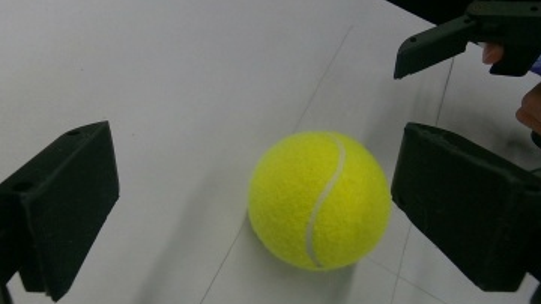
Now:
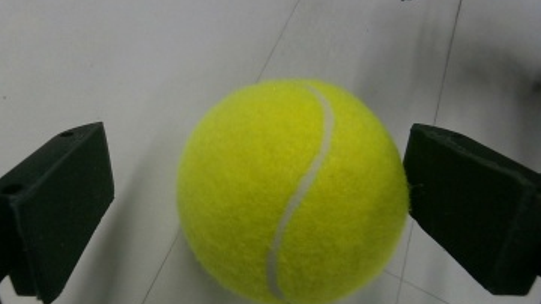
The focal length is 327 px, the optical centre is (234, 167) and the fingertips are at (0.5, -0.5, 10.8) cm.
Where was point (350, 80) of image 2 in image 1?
[361, 132]
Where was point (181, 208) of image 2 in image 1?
[253, 202]
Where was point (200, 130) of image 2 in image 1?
[266, 158]
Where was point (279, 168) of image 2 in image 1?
[315, 177]
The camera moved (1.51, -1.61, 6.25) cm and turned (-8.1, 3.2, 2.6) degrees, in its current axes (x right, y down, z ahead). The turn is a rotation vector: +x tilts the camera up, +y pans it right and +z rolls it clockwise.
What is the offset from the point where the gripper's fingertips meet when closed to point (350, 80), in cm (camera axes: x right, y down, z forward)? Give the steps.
Match in image 1: (361, 132)
Lens distortion: small
Corrected for the turn = (361, 132) rotated by (8.1, -3.2, -2.6) degrees = (341, 80)
Shift in x = 341 - 350 = -9 px, too small to triangulate
Depth ≈ 17.2 cm
Right of the camera = (x - centre x) · depth / focal length = (350 - 234) · 17.2 / 327 = 6.1 cm
Down from the camera = (y - centre y) · depth / focal length = (80 - 167) · 17.2 / 327 = -4.6 cm
From the fingertips = (right, down, depth) - fingertips = (6.1, -4.6, 17.2) - (0.5, -0.5, 10.8) = (5.6, -4.1, 6.4) cm
Between the fingers? no
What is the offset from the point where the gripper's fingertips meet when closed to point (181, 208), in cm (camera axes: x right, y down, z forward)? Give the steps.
Match in image 1: (253, 202)
Lens distortion: small
Corrected for the turn = (253, 202) rotated by (8.1, -3.2, -2.6) degrees = (235, 155)
Shift in x = 235 - 181 = 54 px
Pixels from centre = 235 - 234 = 1 px
Depth = (focal length · move right - pixels from centre · move ahead) / shift = (327 · 1.51 - 1 · 6.25) / 54 = (493.77 - 6.25) / 54 = 487.52 / 54 = 9.0 cm
Right of the camera = (x - centre x) · depth / focal length = (181 - 234) · 9.0 / 327 = -1.5 cm
Down from the camera = (y - centre y) · depth / focal length = (208 - 167) · 9.0 / 327 = 1.1 cm
From the fingertips = (right, down, depth) - fingertips = (-1.5, 1.1, 9.0) - (0.5, -0.5, 10.8) = (-2.0, 1.6, -1.8) cm
Between the fingers? maybe
